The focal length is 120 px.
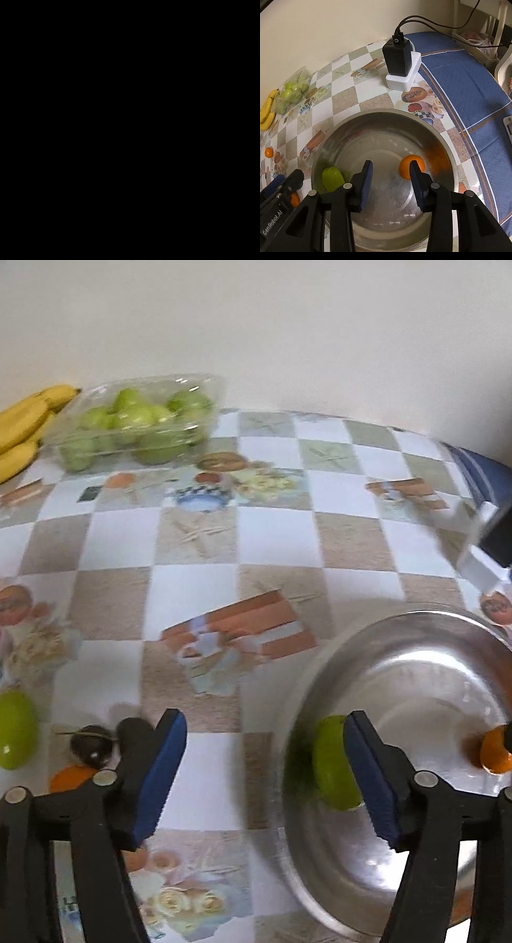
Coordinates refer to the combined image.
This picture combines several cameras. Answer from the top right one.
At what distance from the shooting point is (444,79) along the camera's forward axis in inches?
9.07

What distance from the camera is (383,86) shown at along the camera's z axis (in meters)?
0.256

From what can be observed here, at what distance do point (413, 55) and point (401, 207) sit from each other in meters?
0.309

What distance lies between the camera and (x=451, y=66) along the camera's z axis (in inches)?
9.54

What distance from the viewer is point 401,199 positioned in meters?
0.158

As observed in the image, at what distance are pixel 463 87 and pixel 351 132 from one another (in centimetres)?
25.2

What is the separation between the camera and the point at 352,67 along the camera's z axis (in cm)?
31.2

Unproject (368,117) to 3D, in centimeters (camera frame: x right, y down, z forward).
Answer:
(-2.9, -1.5, 19.7)

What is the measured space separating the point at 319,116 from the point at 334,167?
0.486ft

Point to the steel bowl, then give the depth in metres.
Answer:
[383,118], 0.195 metres

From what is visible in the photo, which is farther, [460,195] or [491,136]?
[491,136]

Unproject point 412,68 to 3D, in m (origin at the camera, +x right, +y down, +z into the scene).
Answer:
(0.053, -0.120, 0.221)

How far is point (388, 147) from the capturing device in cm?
19.6

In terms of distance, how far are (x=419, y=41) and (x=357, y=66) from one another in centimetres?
22.2

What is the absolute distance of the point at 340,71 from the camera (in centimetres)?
31.8

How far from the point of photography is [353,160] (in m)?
0.199

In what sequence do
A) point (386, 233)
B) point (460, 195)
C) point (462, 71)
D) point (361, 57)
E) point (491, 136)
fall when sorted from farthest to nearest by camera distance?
point (361, 57), point (462, 71), point (491, 136), point (386, 233), point (460, 195)

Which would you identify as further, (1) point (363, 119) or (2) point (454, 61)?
(2) point (454, 61)
